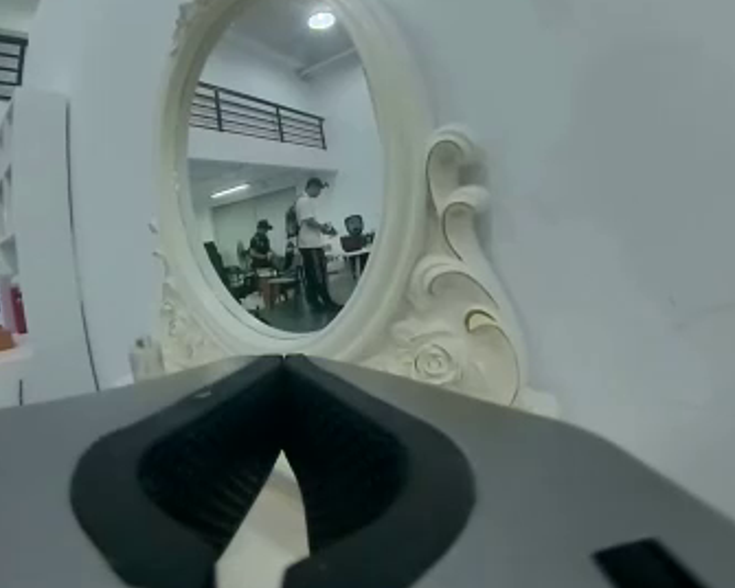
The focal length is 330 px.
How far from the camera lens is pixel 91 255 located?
97.6cm

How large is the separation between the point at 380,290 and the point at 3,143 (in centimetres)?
190.1

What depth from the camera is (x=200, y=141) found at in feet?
1.80

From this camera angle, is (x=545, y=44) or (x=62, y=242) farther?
(x=62, y=242)

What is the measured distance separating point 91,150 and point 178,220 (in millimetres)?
745

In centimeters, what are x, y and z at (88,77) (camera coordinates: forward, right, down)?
(78.2, -104.3, -76.6)

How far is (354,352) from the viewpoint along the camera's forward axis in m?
0.43

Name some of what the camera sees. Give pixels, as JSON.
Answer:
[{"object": "point", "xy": [286, 470]}]

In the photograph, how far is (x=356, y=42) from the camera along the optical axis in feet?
1.01

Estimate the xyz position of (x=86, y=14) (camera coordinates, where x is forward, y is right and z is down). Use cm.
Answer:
(75.3, -119.4, -115.5)

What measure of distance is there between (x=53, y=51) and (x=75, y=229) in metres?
1.32

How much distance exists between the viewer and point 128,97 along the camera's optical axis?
0.65 m

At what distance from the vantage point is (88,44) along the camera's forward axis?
2.492 feet

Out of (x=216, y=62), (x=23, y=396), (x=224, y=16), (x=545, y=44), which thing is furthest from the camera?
(x=23, y=396)

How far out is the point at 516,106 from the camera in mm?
305

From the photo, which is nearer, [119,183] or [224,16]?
[224,16]

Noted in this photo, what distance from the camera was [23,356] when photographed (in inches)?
37.42

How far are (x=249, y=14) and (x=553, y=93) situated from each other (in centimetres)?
49.0
